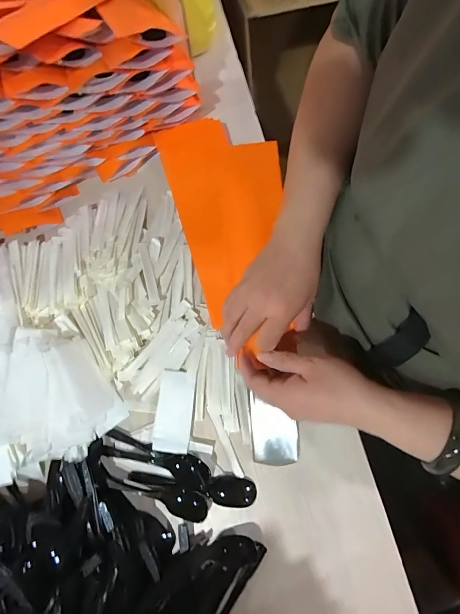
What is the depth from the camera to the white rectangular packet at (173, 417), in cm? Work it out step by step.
Opposite edges: (179, 371), (169, 453)
True span across the view ≈ 10.4 cm
Span in the image = √((179 − 169)² + (453 − 371)²) = 83 px
Focal length ≈ 320 px
Distance = focal length × true span / span in the image = 320 × 10.4 / 83 = 40.1 cm
